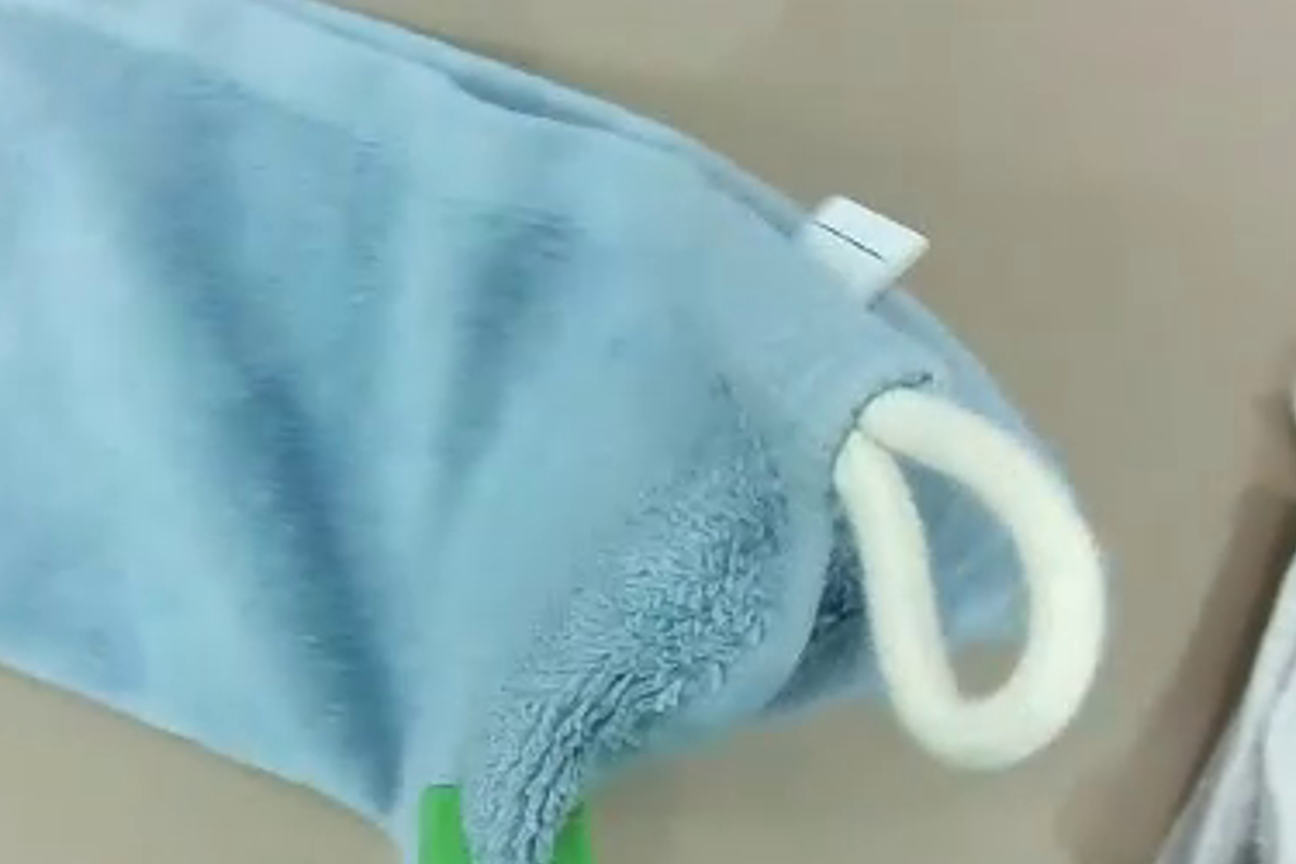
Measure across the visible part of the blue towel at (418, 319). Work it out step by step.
Physical size ≈ 17.8 cm
Opposite edges: (221, 751), (529, 78)
Size in pixels = √((529 − 221)² + (751 − 78)²) = 740 px
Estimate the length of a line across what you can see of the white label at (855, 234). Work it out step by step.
Physical size ≈ 2.5 cm
Opposite edges: (823, 206), (901, 275)
Size in pixels = √((901 − 823)² + (275 − 206)²) = 104 px
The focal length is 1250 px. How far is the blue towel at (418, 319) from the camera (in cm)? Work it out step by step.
Depth = focal length × physical size ÷ size in pixels = 1250 × 17.8 ÷ 740 = 30.1 cm
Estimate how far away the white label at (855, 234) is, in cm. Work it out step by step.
Depth = focal length × physical size ÷ size in pixels = 1250 × 2.5 ÷ 104 = 30.0 cm
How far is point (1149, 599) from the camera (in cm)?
30.7
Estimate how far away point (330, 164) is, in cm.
27.5
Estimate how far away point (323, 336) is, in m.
0.282
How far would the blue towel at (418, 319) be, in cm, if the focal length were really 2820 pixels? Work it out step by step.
Depth = focal length × physical size ÷ size in pixels = 2820 × 17.8 ÷ 740 = 67.8 cm
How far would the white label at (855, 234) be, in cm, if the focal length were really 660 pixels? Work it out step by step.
Depth = focal length × physical size ÷ size in pixels = 660 × 2.5 ÷ 104 = 15.9 cm
